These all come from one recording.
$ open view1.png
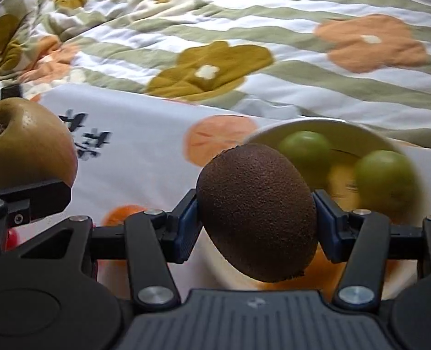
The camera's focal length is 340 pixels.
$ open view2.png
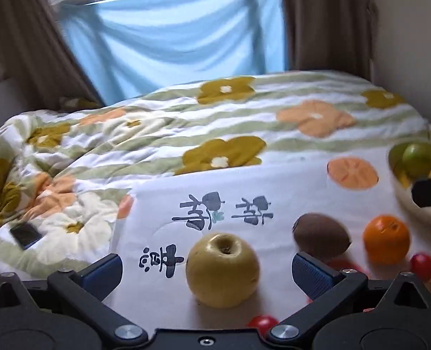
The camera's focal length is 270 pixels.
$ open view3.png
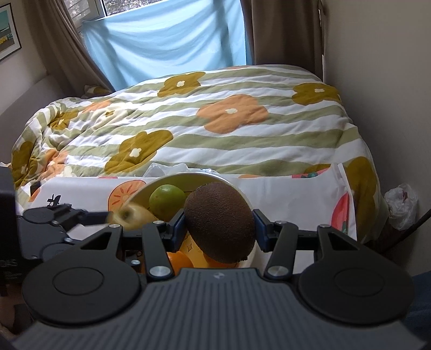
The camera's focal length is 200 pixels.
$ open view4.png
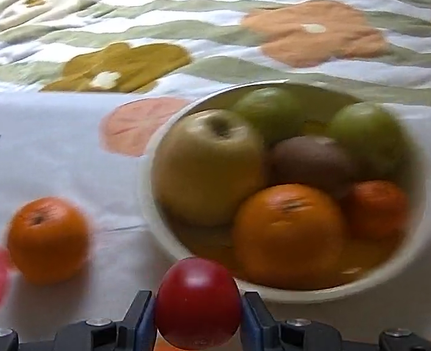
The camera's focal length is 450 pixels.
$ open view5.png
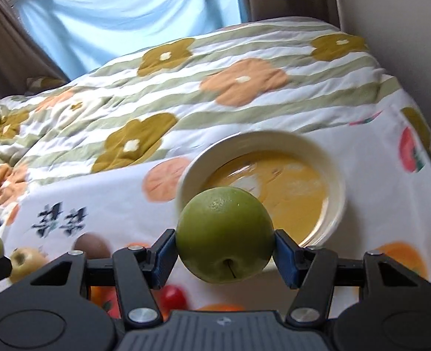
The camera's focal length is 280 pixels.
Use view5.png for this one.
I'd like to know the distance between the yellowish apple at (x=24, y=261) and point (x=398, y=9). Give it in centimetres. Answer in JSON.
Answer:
{"estimate_cm": 124.9}
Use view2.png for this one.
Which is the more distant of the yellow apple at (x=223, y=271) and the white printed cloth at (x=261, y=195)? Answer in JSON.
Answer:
{"estimate": "white printed cloth"}
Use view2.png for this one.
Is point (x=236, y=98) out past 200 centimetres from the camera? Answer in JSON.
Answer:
{"estimate": false}
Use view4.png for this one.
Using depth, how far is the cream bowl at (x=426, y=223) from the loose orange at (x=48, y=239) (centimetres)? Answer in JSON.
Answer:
{"estimate_cm": 23.4}
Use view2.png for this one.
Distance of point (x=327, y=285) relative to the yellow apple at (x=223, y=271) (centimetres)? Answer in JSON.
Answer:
{"estimate_cm": 13.8}
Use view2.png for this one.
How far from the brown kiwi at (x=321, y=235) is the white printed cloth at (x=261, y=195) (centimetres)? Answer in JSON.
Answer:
{"estimate_cm": 12.3}
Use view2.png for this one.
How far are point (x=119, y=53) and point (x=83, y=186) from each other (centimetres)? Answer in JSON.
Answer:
{"estimate_cm": 102.7}
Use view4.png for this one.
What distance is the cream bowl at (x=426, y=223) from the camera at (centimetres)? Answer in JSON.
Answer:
{"estimate_cm": 26.0}
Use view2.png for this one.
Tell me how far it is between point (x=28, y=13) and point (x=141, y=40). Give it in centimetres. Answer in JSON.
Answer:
{"estimate_cm": 75.3}
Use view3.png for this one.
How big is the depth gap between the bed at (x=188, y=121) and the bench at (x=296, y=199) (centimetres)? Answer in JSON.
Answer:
{"estimate_cm": 52.9}
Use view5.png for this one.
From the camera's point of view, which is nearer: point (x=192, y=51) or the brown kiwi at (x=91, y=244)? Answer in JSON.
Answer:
{"estimate": "brown kiwi at (x=91, y=244)"}
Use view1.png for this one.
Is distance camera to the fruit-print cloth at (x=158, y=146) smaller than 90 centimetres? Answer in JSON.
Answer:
{"estimate": true}
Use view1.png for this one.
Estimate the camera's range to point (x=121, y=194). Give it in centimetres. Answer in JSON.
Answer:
{"estimate_cm": 37.1}
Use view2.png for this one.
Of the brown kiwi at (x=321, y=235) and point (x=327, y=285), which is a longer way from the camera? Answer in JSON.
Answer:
{"estimate": "brown kiwi at (x=321, y=235)"}
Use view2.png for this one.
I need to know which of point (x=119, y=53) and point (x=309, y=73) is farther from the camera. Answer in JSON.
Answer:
{"estimate": "point (x=119, y=53)"}
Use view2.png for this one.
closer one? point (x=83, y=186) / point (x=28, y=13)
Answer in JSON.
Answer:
{"estimate": "point (x=83, y=186)"}
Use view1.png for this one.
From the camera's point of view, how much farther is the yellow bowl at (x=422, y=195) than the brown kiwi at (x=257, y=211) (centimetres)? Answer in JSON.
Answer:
{"estimate_cm": 13.8}
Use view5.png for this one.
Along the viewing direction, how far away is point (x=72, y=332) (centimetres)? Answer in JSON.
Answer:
{"estimate_cm": 4.7}
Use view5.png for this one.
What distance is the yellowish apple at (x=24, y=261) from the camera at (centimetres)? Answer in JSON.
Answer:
{"estimate_cm": 30.2}
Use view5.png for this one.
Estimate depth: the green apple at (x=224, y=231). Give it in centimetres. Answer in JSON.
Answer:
{"estimate_cm": 12.1}
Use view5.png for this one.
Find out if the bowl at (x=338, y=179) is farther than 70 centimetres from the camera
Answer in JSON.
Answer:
{"estimate": false}
